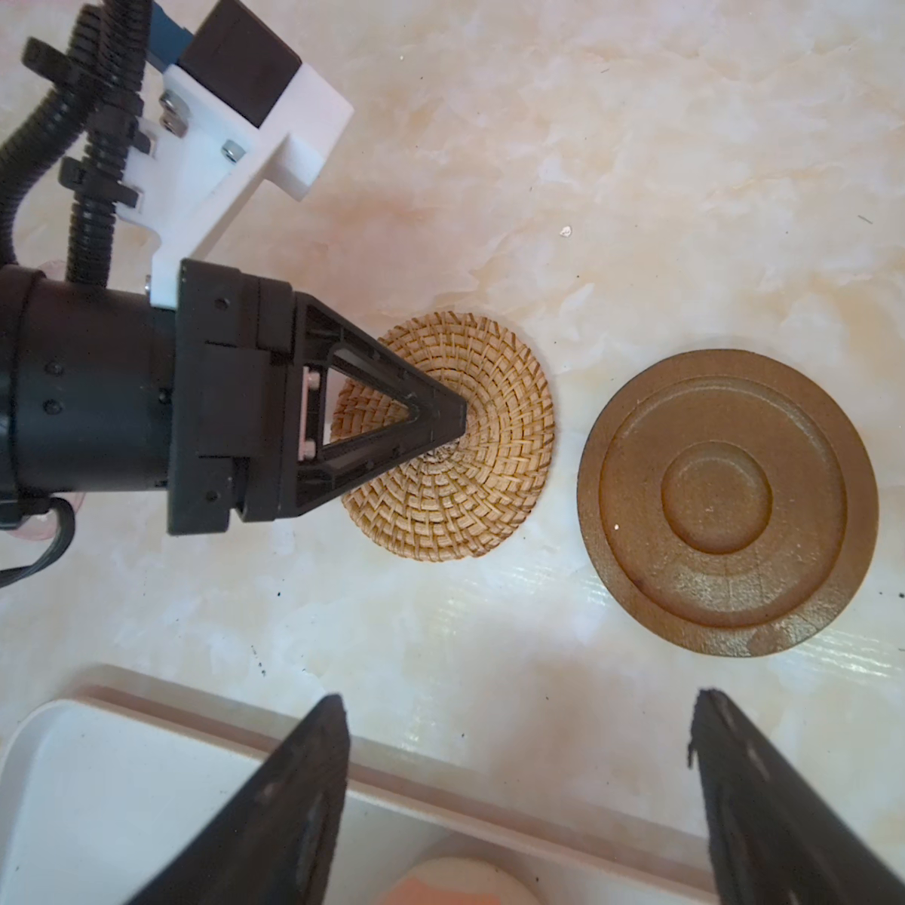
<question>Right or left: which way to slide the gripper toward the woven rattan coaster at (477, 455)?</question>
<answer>left</answer>
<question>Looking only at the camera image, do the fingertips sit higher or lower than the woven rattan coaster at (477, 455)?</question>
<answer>lower</answer>
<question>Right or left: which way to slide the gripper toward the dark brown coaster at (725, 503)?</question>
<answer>right</answer>
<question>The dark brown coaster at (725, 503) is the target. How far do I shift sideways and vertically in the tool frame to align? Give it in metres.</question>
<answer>right by 0.081m; down by 0.021m</answer>
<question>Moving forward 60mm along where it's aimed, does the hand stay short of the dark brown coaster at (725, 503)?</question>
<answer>yes</answer>
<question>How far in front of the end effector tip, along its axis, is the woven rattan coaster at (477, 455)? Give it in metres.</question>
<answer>0.134m</answer>
